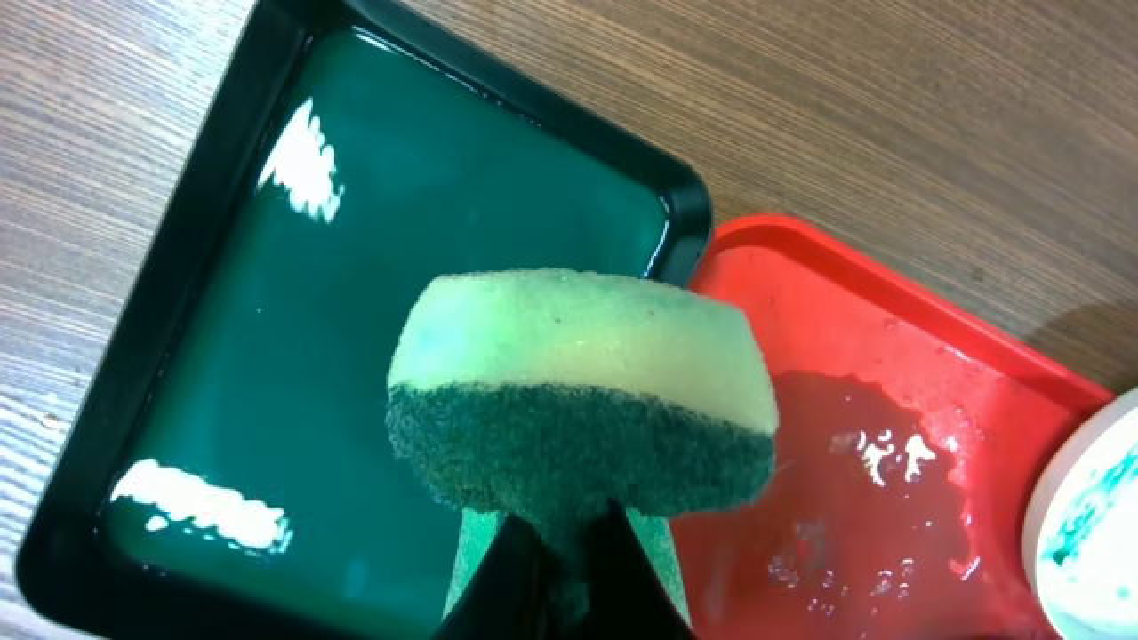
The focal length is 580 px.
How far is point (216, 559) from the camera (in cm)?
26.1
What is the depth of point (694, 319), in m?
0.09
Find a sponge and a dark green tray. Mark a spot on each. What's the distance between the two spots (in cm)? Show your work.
Sponge: at (582, 397), depth: about 8.0 cm
Dark green tray: at (488, 180), depth: about 25.3 cm
Difference in the image plane: about 8.2 cm
Depth difference = 25.3 - 8.0 = 17.3 cm
Distance = sqrt(difference in the image plane^2 + depth difference^2) = sqrt(8.2^2 + 17.3^2) = 19.1 cm
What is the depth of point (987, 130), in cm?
28.8
